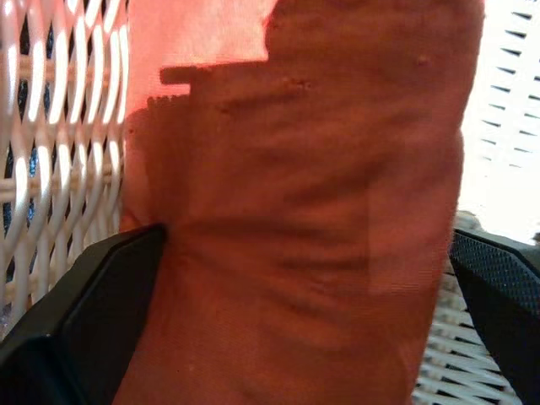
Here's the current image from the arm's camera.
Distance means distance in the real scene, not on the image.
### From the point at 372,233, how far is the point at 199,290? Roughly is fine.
Looks like 2 inches.

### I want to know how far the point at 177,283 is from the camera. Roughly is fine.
Approximately 4 inches.

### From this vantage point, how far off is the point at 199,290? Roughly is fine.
Maybe 4 inches.

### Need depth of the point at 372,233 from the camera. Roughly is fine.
3 inches from the camera.

